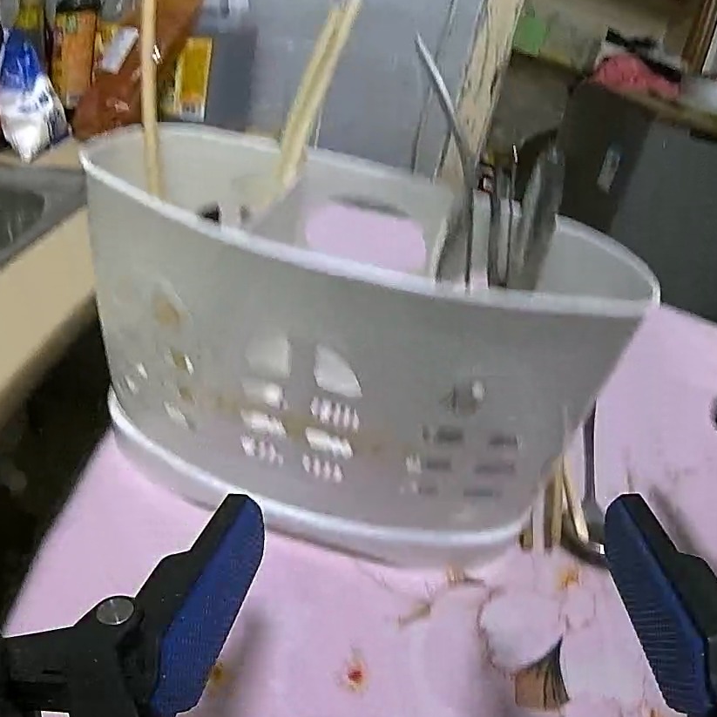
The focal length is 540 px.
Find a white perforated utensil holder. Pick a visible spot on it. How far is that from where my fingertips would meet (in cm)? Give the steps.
Where the fingertips would meet: at (426, 500), depth ≈ 13.1 cm
White perforated utensil holder: at (393, 416), depth ≈ 15.5 cm
Ahead = object depth − fingertip depth = 15.5 − 13.1 = 2.4 cm
Right of the fingertips ≈ -1.0 cm
Down from the fingertips ≈ -1.9 cm
Distance = √(ahead² + right² + down²) = √(2.4² + (-1.0)² + (-1.9)²) = 3.2 cm
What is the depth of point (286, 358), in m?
0.144
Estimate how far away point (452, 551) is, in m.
0.194
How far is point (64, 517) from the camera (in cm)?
16.9
